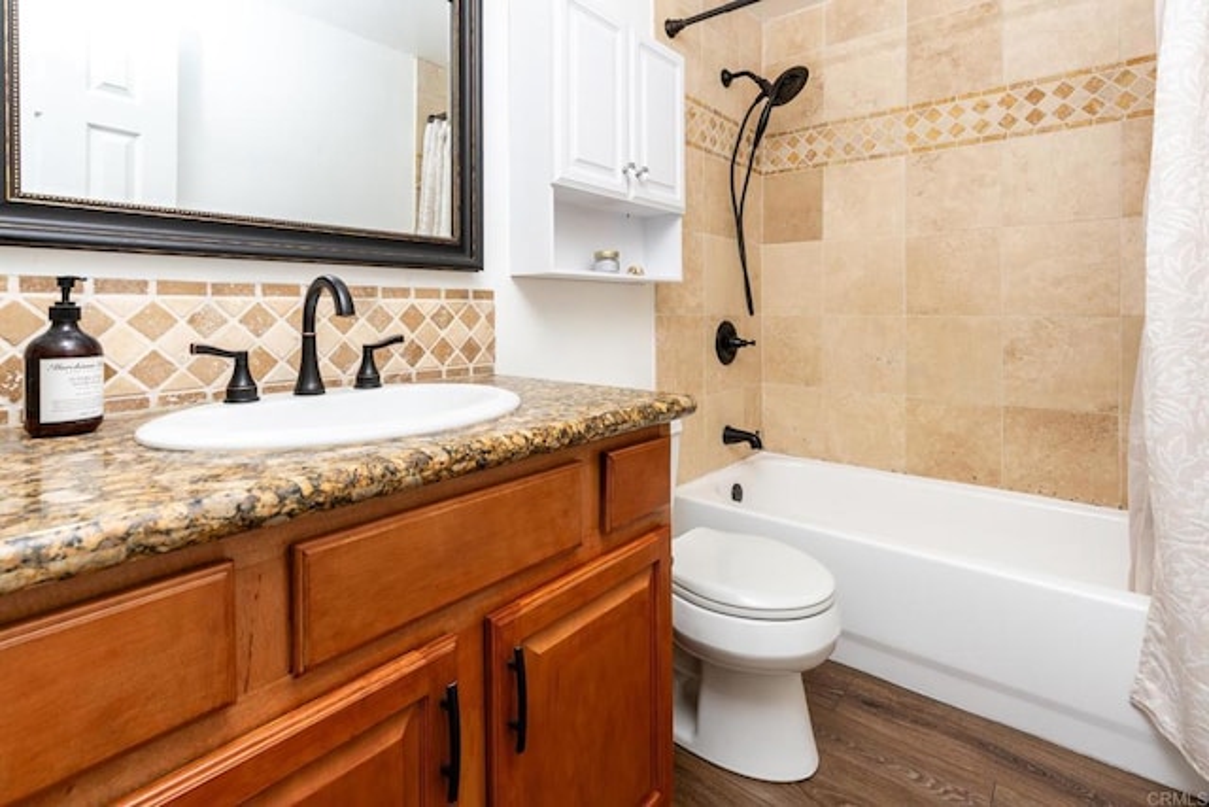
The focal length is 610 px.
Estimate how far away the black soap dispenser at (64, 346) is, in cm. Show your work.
Opposite edges: (64, 275), (64, 436)
Actual size: about 20.1 cm
Size in the image = 436 - 275 = 161 px
Distance from the camera = focal length * actual size / size in the image = 610 * 20.1 / 161 = 76.2 cm
